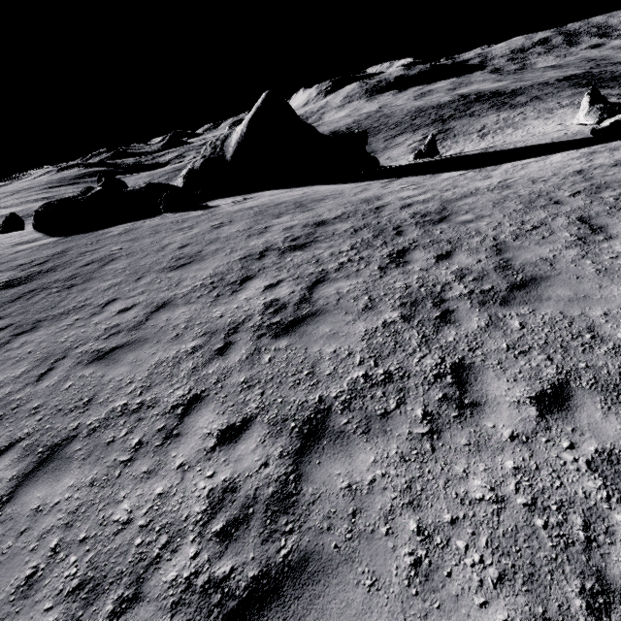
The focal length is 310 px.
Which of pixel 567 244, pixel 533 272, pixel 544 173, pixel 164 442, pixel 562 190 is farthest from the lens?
pixel 544 173

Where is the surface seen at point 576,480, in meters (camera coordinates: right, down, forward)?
(2.61, 1.67, 3.04)

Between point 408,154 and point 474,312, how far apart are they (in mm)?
45311

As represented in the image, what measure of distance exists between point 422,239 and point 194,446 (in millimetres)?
7056

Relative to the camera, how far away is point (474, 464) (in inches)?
132

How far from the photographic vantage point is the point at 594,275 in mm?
5441

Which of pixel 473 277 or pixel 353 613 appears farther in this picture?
pixel 473 277

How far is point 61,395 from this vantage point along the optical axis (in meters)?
5.93

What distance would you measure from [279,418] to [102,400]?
11.4ft

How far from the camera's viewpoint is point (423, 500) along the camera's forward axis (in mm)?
3189

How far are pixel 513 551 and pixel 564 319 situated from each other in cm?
354

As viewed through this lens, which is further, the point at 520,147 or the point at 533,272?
the point at 520,147

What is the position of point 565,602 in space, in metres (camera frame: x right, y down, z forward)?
(1.97, 2.26, 2.41)

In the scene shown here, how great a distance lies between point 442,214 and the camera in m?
9.25

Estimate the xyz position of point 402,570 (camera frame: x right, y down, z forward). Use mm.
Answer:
(820, 2320, 2775)

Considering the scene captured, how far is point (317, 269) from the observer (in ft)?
26.3

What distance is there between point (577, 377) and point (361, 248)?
5577mm

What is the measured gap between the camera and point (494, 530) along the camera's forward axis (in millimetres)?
2865

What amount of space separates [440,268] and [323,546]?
18.4 ft

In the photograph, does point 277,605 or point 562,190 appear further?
point 562,190

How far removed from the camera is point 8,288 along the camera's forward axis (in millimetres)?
11883

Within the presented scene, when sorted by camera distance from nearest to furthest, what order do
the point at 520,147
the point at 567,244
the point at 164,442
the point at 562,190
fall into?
the point at 164,442 < the point at 567,244 < the point at 562,190 < the point at 520,147

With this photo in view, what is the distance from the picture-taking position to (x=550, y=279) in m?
5.59
